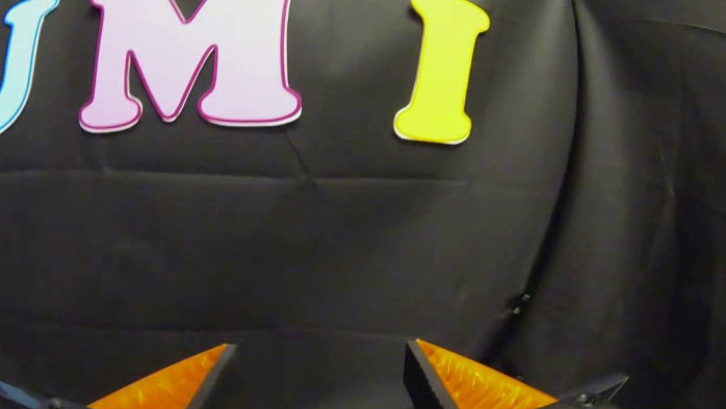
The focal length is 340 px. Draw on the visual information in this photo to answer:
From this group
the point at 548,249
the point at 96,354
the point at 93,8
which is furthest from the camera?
the point at 548,249

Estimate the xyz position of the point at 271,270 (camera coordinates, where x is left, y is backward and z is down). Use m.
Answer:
(0.148, -0.535, 0.124)

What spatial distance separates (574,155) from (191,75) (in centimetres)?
74.4

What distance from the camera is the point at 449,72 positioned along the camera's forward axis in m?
0.527

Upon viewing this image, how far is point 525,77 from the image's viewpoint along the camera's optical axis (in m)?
0.572

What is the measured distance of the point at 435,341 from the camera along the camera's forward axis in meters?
0.686

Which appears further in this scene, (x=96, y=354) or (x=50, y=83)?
(x=96, y=354)

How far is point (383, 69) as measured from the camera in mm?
495

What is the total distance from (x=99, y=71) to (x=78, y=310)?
1.607 ft

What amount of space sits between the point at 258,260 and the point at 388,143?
0.300 metres

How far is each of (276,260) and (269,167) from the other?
0.175 m

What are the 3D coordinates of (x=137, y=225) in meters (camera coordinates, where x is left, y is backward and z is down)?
(0.348, -0.447, 0.036)

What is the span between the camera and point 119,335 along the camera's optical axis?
1.558 feet

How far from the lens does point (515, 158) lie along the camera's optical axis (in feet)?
2.008

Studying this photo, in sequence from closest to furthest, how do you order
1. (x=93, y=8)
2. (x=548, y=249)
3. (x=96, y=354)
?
(x=93, y=8), (x=96, y=354), (x=548, y=249)

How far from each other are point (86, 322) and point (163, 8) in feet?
2.119

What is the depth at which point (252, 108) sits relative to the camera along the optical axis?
0.455m

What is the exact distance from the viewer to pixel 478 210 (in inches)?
24.39

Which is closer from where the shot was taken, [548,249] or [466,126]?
[466,126]

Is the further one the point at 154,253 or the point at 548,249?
the point at 548,249

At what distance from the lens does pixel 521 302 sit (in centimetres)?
73.5

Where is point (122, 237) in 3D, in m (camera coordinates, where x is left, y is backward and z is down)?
(0.381, -0.443, 0.060)

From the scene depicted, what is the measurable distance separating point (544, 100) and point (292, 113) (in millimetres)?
498
